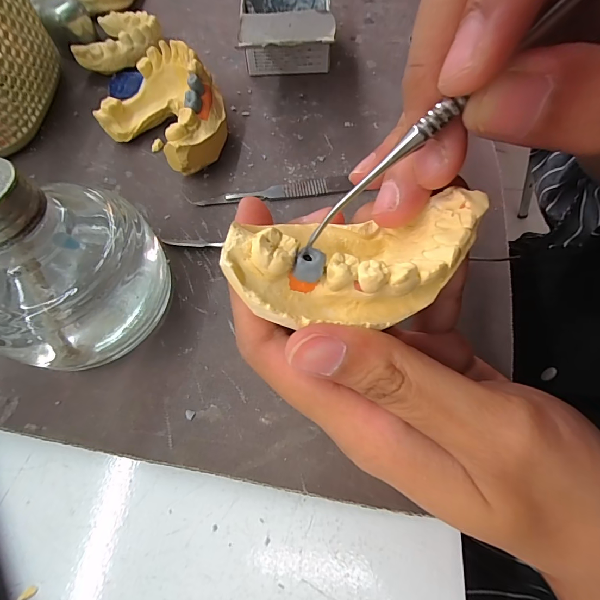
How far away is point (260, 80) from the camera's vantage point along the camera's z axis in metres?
0.24

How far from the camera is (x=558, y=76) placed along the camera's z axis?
0.07 meters

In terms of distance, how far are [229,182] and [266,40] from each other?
0.07 meters

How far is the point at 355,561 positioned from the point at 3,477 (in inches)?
5.46

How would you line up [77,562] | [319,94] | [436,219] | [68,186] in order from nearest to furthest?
1. [436,219]
2. [77,562]
3. [68,186]
4. [319,94]

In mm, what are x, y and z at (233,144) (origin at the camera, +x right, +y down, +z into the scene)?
(-40, -94, 216)

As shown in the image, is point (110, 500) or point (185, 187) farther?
point (185, 187)

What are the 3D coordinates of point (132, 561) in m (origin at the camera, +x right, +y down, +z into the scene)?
(-0.060, 0.094, 0.129)

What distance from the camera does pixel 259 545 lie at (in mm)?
130

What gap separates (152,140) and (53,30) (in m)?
0.12

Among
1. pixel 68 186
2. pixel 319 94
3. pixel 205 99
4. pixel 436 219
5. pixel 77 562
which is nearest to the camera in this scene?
pixel 436 219

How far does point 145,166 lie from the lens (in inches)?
8.25

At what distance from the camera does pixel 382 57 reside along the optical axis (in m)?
0.25

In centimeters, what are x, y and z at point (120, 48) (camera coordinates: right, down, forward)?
(-11.7, -16.4, 23.4)

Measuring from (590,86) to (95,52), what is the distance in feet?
0.91

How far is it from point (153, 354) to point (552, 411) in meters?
0.15

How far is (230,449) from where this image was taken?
13.9 centimetres

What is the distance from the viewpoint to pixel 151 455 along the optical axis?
137mm

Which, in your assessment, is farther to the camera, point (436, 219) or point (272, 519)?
point (272, 519)

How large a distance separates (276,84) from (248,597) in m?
0.27

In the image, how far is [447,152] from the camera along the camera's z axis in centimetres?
8.0

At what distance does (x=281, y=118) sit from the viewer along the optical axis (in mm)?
226

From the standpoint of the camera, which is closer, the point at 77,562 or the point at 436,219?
the point at 436,219
